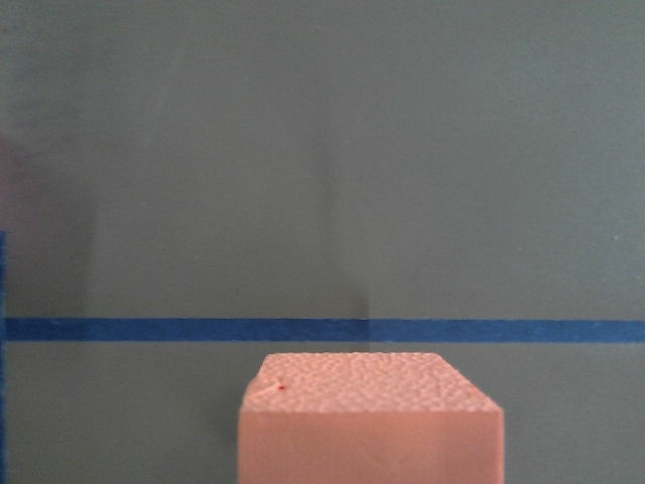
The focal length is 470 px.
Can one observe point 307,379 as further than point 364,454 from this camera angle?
Yes

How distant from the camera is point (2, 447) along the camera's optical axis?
0.196m

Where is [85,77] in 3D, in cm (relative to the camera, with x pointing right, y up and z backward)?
(-10.4, 7.3, -20.4)

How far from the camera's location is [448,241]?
0.205 meters

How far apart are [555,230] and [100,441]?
218 millimetres

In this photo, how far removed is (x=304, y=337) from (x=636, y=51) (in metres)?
0.199

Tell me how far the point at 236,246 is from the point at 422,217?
3.25 inches

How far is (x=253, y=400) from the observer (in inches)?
4.49

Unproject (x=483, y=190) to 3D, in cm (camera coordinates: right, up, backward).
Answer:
(7.1, 2.4, -20.7)

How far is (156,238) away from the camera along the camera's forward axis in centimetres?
20.3

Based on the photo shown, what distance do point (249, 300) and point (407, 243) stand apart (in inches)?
2.88

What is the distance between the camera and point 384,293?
203 millimetres

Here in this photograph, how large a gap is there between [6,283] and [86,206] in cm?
4.7

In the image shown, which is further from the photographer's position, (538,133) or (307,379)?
(538,133)

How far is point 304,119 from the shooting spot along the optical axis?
20.7cm

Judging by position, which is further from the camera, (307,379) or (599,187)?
(599,187)

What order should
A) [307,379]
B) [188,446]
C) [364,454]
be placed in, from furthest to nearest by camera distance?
1. [188,446]
2. [307,379]
3. [364,454]

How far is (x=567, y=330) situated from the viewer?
8.09 inches

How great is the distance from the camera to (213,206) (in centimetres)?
20.4

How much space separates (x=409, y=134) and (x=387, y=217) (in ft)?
0.125

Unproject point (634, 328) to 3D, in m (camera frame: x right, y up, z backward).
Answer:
(0.139, -0.037, -0.207)

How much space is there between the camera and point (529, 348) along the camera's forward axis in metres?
0.204

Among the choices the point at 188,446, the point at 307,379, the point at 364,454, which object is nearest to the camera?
the point at 364,454
